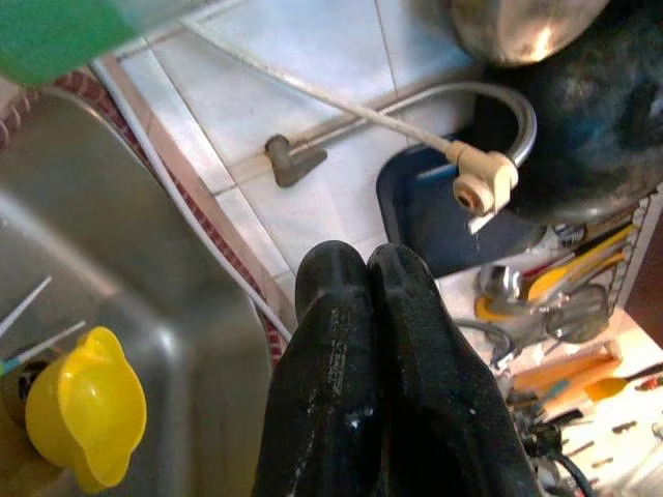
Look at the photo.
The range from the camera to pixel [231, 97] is 46.8 centimetres.
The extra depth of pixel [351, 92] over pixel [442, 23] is 10.3 centimetres.
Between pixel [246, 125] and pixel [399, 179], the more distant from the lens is pixel [399, 179].
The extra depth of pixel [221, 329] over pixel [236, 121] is 8.5 centimetres.
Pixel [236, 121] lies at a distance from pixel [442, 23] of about 24.7 centimetres.
